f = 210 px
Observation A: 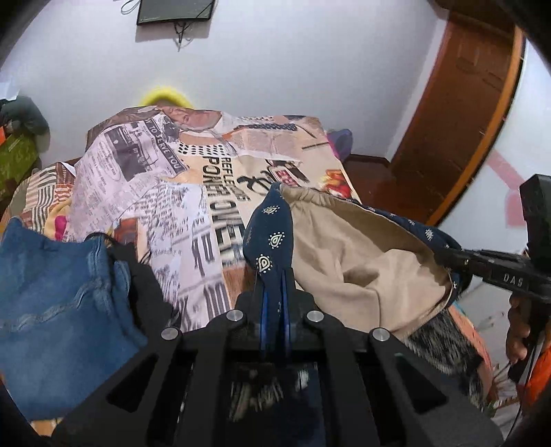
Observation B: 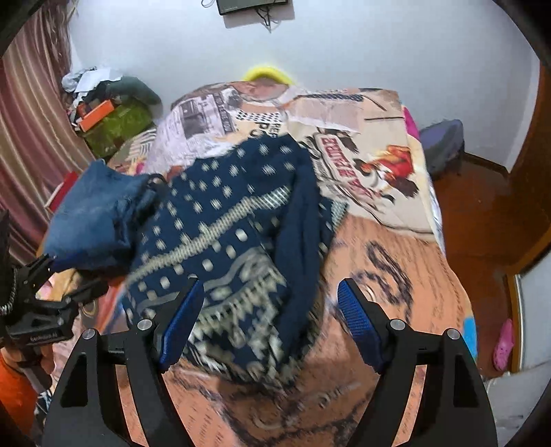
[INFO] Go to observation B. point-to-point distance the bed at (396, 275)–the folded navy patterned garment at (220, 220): 0.190 m.
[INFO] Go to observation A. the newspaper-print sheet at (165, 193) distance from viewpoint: 0.333 m.
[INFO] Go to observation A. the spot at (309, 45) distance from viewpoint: 0.971 m.
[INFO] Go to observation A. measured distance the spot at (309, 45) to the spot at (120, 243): 1.414 m.
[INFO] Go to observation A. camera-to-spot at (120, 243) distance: 0.289 m.
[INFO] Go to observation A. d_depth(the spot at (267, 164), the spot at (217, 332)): 0.453 m.
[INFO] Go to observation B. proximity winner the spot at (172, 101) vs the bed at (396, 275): The bed at (396, 275).
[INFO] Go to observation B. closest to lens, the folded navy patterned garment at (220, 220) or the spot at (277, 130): The folded navy patterned garment at (220, 220).
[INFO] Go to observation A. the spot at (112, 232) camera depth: 0.295 m.
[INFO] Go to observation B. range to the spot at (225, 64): 1.047 m.
